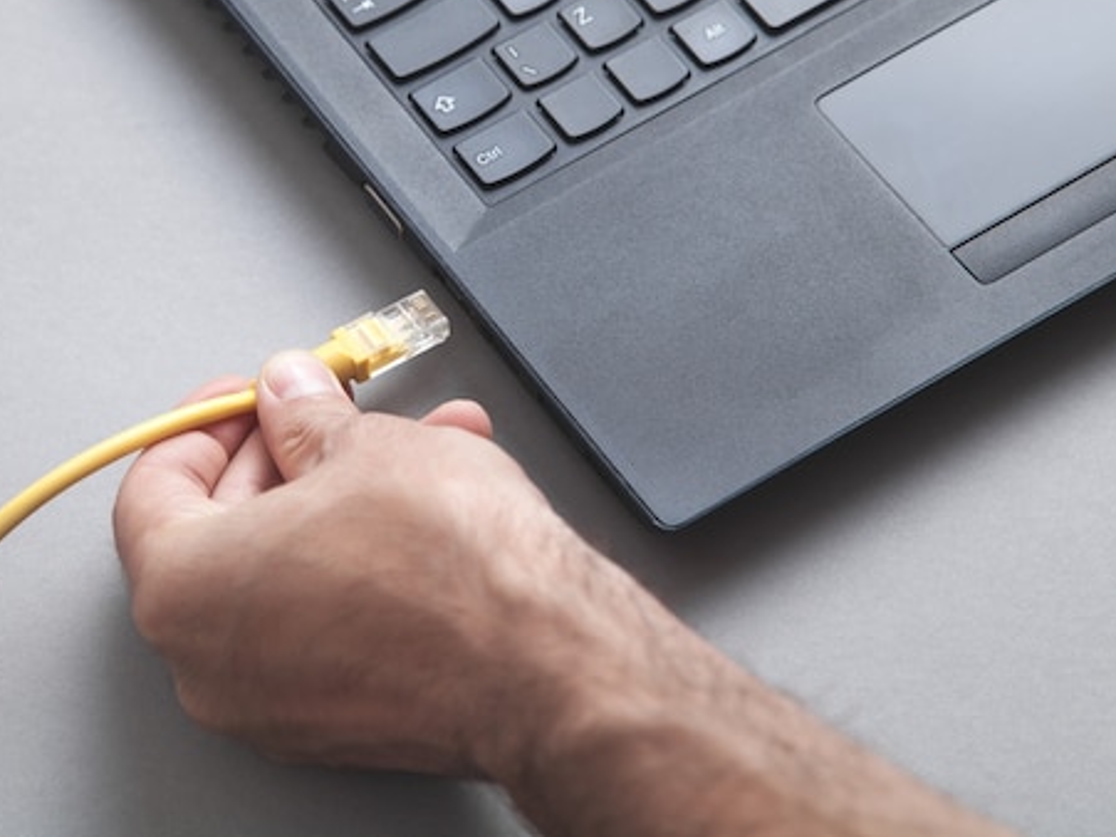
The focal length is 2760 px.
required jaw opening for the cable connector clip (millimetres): 13
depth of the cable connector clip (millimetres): 602
